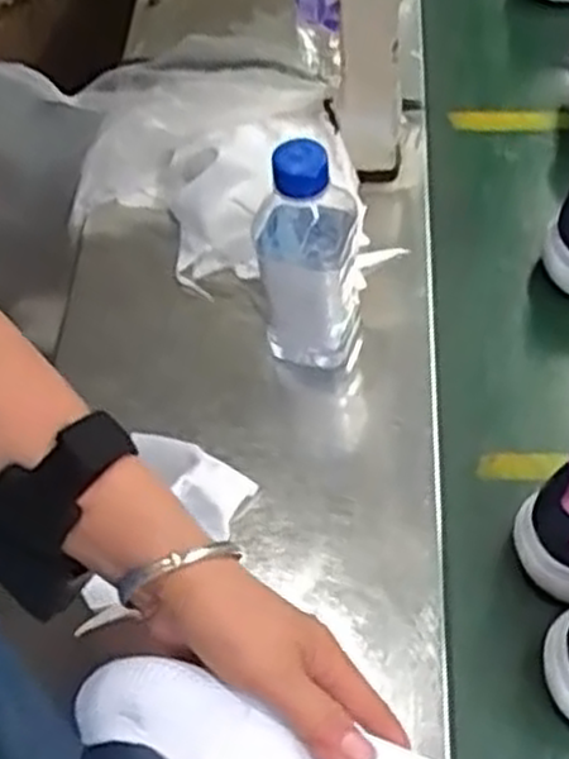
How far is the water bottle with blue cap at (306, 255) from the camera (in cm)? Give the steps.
Edge pixels: (308, 138), (306, 368)
Actual size ~ 14.7 cm
Apparent size = sqrt((308 - 306)**2 + (368 - 138)**2) = 230 px
Focal length ~ 930 px
Distance = focal length * actual size / apparent size = 930 * 14.7 / 230 = 59.4 cm
